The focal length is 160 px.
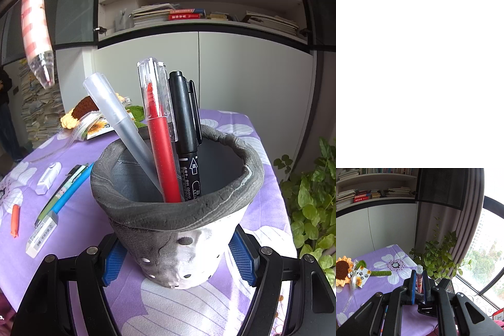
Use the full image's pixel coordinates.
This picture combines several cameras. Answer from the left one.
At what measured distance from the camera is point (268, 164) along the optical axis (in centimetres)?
21.7

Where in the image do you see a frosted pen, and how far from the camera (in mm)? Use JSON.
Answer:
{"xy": [118, 124], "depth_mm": 74}

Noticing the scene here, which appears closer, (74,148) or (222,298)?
(222,298)

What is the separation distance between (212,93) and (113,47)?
52.7 centimetres

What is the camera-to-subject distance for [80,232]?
14.4cm

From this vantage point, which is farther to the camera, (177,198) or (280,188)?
(280,188)

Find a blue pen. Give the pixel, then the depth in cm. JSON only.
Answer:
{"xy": [74, 186], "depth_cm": 19.9}

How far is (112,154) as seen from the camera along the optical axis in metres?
0.073

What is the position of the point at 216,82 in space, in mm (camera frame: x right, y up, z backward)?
(197, 364, -580)

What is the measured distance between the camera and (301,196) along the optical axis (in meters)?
0.267

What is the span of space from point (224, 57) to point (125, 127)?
25.90 inches

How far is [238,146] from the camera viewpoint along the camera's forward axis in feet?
0.229

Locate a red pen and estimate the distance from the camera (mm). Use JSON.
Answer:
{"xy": [159, 134], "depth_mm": 73}

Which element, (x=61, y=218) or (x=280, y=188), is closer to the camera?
(x=61, y=218)

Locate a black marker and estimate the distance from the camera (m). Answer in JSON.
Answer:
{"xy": [187, 134], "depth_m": 0.080}

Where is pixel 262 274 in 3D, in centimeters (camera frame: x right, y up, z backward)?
(4.5, -5.2, -5.5)

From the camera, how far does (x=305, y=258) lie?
51mm

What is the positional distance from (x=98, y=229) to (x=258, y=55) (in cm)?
74.4

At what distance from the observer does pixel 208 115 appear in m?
0.414

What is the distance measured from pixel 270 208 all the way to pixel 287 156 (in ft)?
1.542

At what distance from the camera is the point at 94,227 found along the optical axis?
150 mm

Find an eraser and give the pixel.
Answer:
(43, 236)

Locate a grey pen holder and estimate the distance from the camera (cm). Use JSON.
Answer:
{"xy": [178, 207], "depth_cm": 4.4}
